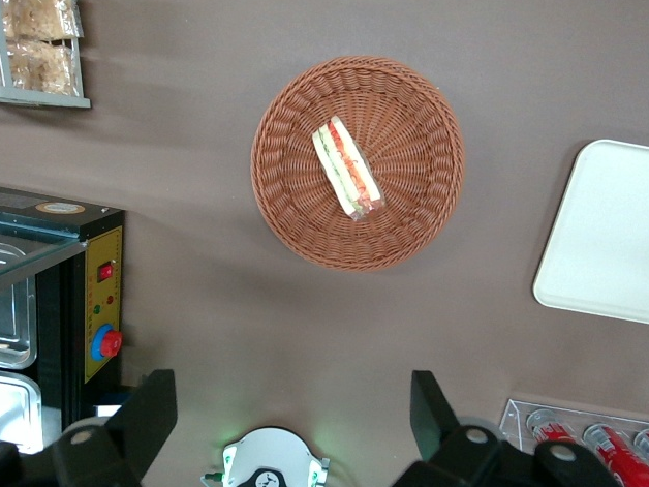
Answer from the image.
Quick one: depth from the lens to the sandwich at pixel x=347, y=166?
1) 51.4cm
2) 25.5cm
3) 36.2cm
1) 51.4cm
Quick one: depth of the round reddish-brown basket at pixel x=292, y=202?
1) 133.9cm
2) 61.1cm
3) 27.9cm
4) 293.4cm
2) 61.1cm
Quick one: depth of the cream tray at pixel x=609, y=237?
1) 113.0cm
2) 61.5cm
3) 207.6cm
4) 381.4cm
2) 61.5cm
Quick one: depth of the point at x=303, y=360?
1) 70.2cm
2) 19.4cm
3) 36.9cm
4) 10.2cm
1) 70.2cm
